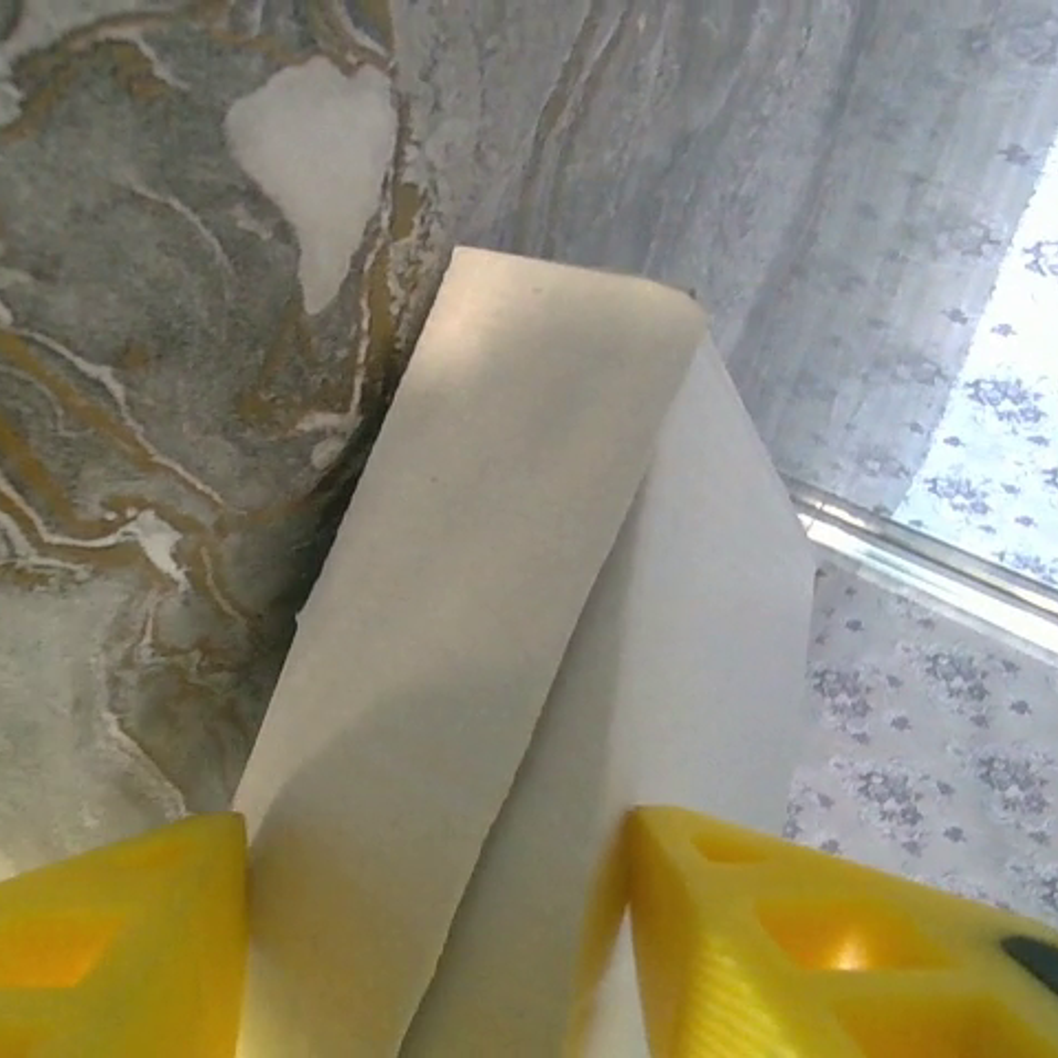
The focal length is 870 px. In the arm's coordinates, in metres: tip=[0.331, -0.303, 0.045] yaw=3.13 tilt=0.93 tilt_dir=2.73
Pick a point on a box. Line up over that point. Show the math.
Box: pixel (519, 640)
Going straight down, the gripper lands at: (430, 855)
Offset right in the image: about 0.012 m
Offset up in the image: about 0.026 m
Image right, in the arm's axes = (cos(yaw), sin(yaw)) = (cos(3.13), sin(3.13)) = (-1.000, 0.012)
Image up, in the arm's axes = (-sin(yaw), cos(yaw)) = (-0.012, -1.000)
Move = offset right * image right + offset up * image up = 0.012 * (-1.000, 0.012) + 0.026 * (-0.012, -1.000) = (-0.012, -0.026) m
Goal = tip + move = (0.331, -0.303) + (-0.012, -0.026) = (0.319, -0.329) m
Distance to move = sqrt((-0.012)^2 + (-0.026)^2) = 0.029 m
Lined up before moving (within 0.02 m)? 0.029 >= 0.02, so no
